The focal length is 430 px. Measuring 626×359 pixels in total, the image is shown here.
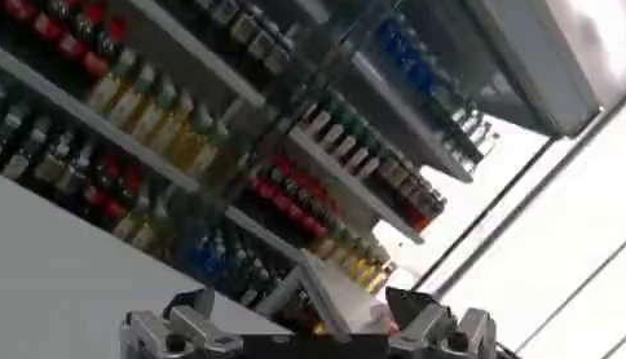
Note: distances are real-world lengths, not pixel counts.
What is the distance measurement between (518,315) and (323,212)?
7.764 feet

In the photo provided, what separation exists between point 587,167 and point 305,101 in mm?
2413

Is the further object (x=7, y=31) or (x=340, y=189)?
(x=340, y=189)

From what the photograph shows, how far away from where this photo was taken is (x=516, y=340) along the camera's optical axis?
335.9cm

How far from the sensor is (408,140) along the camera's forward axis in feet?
6.516

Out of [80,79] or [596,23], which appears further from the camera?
[596,23]

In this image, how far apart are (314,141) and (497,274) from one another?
7.046 ft

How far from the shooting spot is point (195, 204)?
1.389m

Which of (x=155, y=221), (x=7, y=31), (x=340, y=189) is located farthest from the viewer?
(x=340, y=189)

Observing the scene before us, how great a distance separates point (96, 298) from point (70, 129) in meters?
1.084

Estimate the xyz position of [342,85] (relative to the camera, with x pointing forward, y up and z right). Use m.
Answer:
(1.743, 0.375, 0.112)

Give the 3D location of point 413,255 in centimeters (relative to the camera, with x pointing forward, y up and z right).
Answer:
(260.5, -45.6, 59.4)

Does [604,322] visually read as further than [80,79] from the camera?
Yes

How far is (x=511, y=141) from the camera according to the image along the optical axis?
247.9 cm

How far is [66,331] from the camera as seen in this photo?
0.386 m

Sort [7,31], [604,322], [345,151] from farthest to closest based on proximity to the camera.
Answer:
1. [604,322]
2. [345,151]
3. [7,31]

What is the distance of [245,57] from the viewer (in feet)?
4.496

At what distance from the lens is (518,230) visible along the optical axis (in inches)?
117.32

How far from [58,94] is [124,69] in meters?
0.194

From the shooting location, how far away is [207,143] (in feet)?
4.523

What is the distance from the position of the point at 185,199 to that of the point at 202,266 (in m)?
0.261

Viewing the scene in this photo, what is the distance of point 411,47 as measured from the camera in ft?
5.313

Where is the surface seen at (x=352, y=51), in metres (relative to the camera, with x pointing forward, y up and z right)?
(1.355, 0.400, 0.119)
